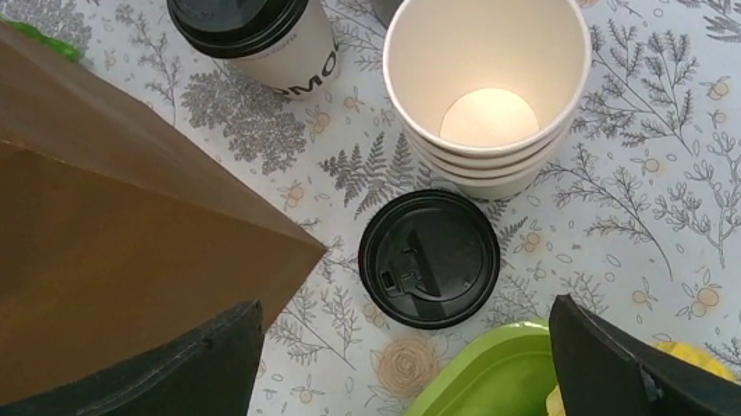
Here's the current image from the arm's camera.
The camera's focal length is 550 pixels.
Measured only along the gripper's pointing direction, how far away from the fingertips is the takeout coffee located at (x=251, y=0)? 218 mm
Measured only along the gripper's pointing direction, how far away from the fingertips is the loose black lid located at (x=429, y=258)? 149 mm
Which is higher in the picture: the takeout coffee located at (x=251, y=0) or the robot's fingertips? The takeout coffee located at (x=251, y=0)
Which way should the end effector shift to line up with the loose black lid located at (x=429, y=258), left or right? Right
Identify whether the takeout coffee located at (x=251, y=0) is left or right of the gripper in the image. Left
